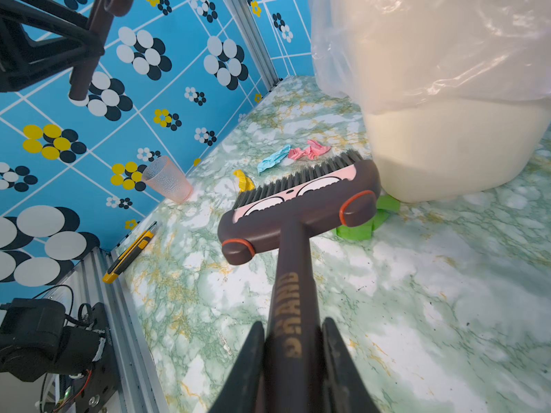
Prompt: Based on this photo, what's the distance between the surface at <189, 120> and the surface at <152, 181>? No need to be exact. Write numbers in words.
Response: Ten inches.

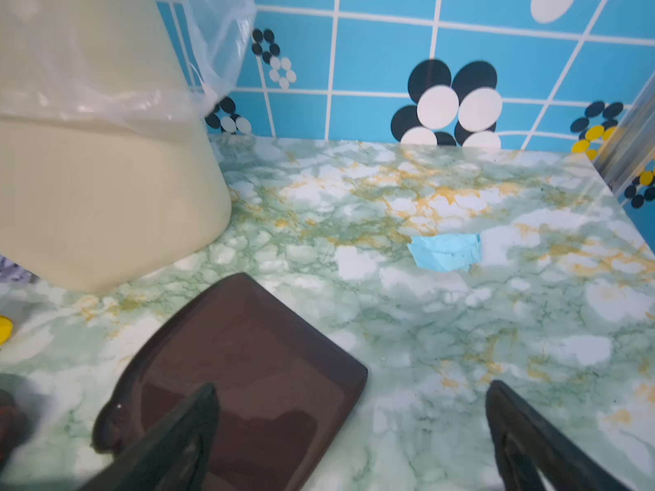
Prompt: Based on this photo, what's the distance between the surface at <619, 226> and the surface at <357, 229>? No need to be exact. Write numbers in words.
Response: Twelve inches.

